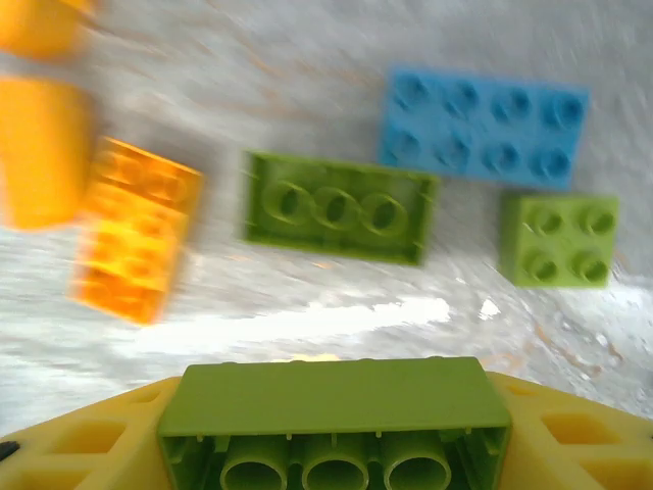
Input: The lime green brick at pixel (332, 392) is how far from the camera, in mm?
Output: 69
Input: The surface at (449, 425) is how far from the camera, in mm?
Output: 64
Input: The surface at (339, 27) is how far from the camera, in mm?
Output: 140
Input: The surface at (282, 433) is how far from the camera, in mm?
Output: 64
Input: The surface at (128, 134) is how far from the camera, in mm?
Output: 153
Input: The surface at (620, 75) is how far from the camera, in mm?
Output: 138
